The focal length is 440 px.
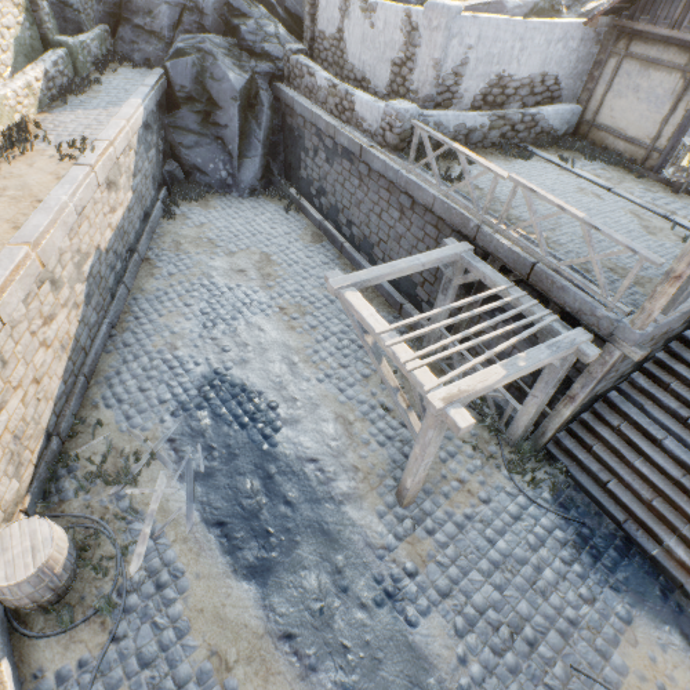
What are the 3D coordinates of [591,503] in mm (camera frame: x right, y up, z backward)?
(4572, -2906, -8790)

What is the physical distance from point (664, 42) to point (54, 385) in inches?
607

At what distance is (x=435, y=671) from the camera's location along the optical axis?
22.0 ft

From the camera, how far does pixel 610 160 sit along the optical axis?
12.0 m

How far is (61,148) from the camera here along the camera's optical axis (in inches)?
389

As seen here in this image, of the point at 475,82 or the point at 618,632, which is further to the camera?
the point at 475,82

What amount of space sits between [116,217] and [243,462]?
23.2ft

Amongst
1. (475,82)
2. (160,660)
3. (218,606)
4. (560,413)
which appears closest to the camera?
(160,660)

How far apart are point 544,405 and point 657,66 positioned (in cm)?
908

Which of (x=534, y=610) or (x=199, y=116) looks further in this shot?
(x=199, y=116)

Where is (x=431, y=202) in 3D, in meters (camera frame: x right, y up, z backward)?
(1.96, 3.33, -10.09)

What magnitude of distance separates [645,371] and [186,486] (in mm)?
9094

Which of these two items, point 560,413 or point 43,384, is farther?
point 560,413

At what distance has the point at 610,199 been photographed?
34.7 ft

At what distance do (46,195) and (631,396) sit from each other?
12269 mm

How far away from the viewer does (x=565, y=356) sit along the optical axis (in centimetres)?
753

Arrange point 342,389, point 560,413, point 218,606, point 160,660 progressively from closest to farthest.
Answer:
point 160,660, point 218,606, point 560,413, point 342,389

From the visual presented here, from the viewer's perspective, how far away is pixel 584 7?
62.0 ft

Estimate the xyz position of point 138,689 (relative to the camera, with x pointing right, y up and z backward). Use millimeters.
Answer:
(-2781, -4571, -6134)

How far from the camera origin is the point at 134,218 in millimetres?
12051

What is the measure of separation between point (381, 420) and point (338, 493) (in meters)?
1.88

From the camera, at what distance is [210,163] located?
1521 centimetres

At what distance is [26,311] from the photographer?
7.04 m
